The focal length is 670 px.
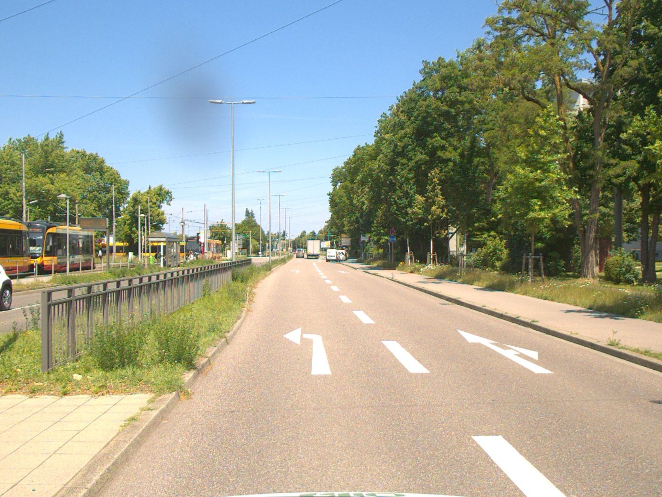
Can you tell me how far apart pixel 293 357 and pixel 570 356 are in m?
4.16

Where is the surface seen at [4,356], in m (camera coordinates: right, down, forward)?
(-4.00, 1.26, 8.10)

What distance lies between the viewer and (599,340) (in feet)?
36.5

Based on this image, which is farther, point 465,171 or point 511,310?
point 465,171

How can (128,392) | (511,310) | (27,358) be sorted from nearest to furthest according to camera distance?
(128,392) → (27,358) → (511,310)

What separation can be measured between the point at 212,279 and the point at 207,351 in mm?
11757

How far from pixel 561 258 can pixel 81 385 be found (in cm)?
3168

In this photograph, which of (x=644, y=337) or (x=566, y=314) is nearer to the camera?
(x=644, y=337)

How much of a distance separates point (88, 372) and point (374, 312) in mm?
10426

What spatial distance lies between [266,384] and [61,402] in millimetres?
2363

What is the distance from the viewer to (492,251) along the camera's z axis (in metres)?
42.6

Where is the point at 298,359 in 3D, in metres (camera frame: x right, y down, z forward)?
(-0.46, 1.53, 9.66)

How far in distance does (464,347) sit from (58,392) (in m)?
6.54

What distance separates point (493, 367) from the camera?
9107 millimetres

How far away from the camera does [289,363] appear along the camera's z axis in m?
9.24

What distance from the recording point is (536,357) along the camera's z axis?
1004 cm

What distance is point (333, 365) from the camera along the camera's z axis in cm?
903

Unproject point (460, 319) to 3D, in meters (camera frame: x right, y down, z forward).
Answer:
(3.06, 1.59, 15.86)

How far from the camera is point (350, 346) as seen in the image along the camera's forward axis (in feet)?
35.9

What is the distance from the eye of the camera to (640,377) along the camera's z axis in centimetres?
848

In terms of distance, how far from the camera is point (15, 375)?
723 centimetres

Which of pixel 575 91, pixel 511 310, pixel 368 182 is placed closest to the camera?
pixel 511 310

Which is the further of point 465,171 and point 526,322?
point 465,171
